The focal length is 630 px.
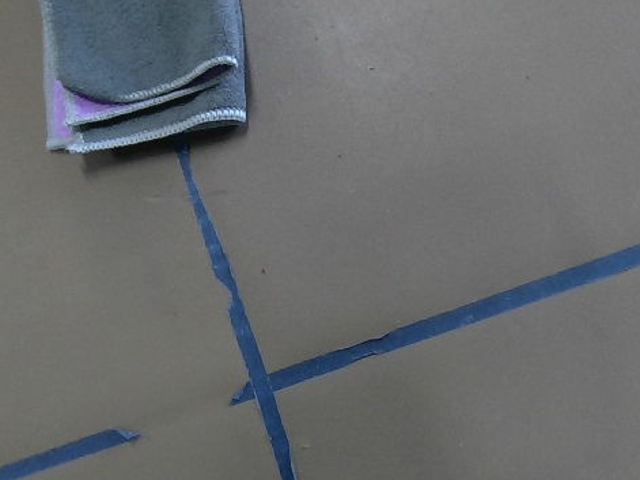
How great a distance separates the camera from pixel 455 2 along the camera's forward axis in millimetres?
342

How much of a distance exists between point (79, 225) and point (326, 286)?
0.487ft

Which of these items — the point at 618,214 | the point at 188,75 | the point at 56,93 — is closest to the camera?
the point at 618,214

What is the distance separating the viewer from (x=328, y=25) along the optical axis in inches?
13.81

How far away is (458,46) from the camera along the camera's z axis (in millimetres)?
338

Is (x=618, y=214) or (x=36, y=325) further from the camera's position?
(x=36, y=325)

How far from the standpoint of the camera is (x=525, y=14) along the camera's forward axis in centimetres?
33.5

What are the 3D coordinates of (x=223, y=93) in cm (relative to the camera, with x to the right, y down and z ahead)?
(-5.2, -7.8, 33.9)

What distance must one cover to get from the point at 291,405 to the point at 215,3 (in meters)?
0.21

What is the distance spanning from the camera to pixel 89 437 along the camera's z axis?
34.2 centimetres

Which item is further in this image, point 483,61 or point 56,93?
point 56,93

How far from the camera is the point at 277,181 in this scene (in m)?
0.34

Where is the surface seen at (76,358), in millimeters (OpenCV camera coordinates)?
(-138, 67, 348)

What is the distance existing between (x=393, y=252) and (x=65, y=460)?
0.22 m

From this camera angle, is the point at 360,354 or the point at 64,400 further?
the point at 64,400

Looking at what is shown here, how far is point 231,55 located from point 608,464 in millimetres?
275

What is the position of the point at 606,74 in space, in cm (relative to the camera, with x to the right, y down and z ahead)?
(14.3, -8.3, 32.5)

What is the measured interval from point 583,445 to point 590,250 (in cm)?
9.5

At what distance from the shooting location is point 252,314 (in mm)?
336

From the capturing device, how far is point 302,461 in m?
0.32

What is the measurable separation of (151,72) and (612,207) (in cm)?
25.1

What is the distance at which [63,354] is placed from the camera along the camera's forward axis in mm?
350

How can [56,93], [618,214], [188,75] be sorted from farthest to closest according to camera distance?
[56,93] → [188,75] → [618,214]
